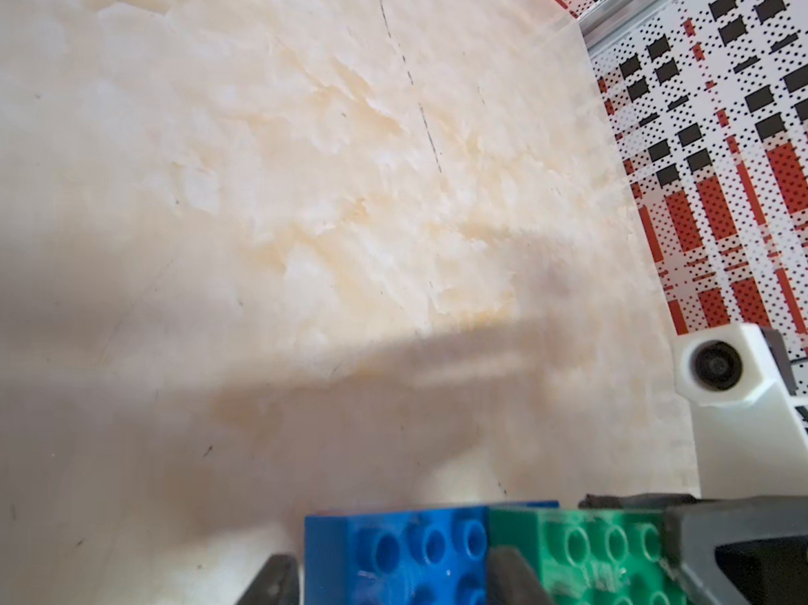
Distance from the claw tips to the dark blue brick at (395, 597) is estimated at 18 mm.
